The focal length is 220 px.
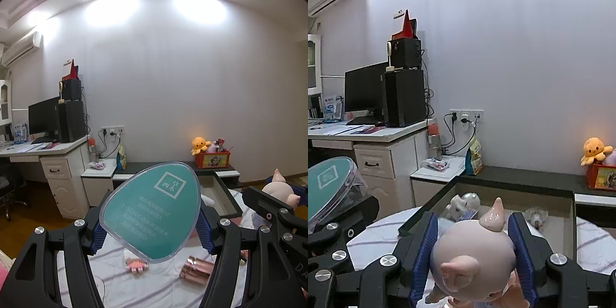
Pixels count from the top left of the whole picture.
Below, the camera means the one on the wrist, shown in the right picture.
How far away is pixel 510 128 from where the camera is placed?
1.438m

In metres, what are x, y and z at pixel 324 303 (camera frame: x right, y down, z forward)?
(-0.043, 0.045, 0.049)

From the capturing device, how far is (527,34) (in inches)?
47.84

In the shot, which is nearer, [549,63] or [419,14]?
[549,63]

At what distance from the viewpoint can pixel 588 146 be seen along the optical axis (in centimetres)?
114.7

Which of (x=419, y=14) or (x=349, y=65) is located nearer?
(x=419, y=14)

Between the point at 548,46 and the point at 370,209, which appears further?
the point at 548,46

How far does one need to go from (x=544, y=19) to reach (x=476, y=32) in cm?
45.2

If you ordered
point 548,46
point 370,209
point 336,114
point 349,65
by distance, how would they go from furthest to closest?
point 336,114
point 349,65
point 548,46
point 370,209

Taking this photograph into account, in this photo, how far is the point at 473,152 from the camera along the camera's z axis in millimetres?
1399

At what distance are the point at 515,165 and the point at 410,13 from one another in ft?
4.552

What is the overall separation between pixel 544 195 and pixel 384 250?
0.338 metres

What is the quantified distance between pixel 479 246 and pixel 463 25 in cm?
155.0

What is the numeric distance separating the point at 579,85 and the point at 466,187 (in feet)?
3.571

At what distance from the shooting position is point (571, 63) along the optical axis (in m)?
1.166

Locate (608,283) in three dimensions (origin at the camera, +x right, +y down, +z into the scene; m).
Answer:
(0.052, 0.046, 0.058)

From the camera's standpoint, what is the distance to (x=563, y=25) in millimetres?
1112

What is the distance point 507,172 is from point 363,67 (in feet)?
4.426

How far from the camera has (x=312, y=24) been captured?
1.903m

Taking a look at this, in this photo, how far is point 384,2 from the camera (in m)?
1.505

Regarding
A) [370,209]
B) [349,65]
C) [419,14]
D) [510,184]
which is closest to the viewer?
[370,209]

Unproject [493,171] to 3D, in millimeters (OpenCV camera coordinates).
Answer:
(205, 117, 1462)

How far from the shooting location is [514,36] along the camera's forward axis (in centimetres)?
124.8
